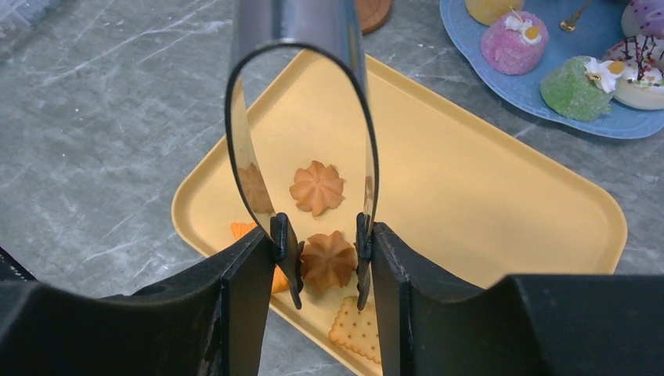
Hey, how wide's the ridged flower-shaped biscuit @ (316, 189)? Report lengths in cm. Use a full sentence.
The span of the ridged flower-shaped biscuit @ (316, 189) from edge to edge is 4.0 centimeters.
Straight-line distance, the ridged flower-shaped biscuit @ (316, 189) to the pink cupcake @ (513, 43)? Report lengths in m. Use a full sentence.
A straight line from the ridged flower-shaped biscuit @ (316, 189) to the pink cupcake @ (513, 43) would be 0.213 meters long.
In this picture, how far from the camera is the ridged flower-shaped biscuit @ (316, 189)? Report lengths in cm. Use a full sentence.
The camera is separated from the ridged flower-shaped biscuit @ (316, 189) by 27.0 centimeters.
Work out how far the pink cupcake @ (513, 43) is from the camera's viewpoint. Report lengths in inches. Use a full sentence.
The pink cupcake @ (513, 43) appears at a camera distance of 11.5 inches.
